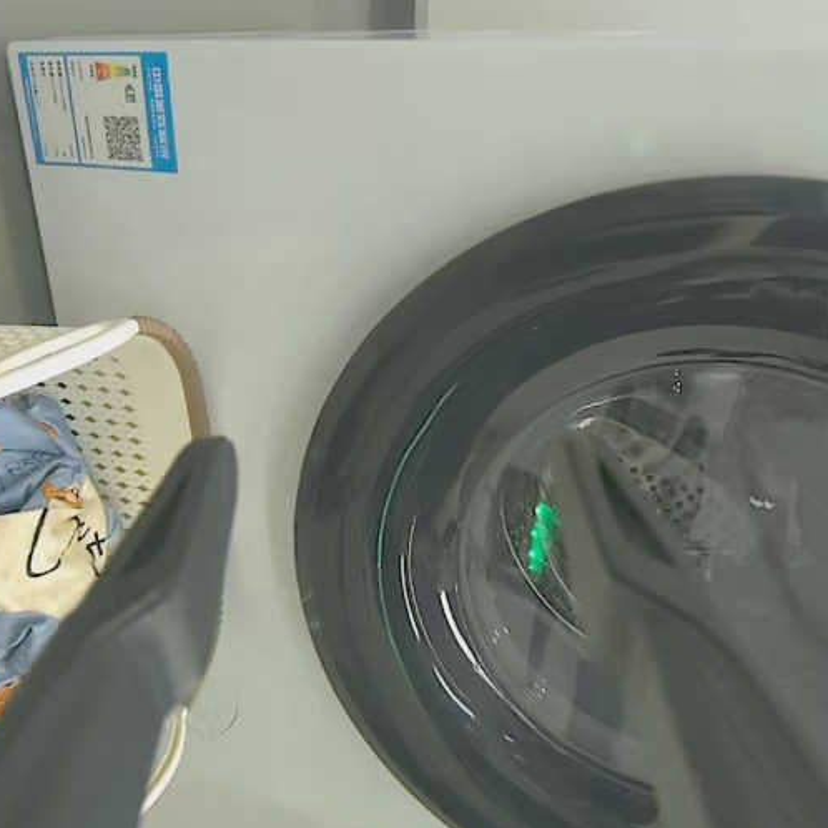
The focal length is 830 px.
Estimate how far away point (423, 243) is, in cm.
42.7
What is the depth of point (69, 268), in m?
0.518
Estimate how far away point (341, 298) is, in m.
0.457
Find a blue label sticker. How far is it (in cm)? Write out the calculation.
Position in the image: (92, 98)
Edge pixels: (97, 54), (98, 167)
Size in pixels = √((98 - 97)² + (167 - 54)²) = 113 px
Physical size ≈ 6.3 cm
Distance from the camera = focal length × physical size / size in pixels = 830 × 6.3 / 113 = 46.3 cm
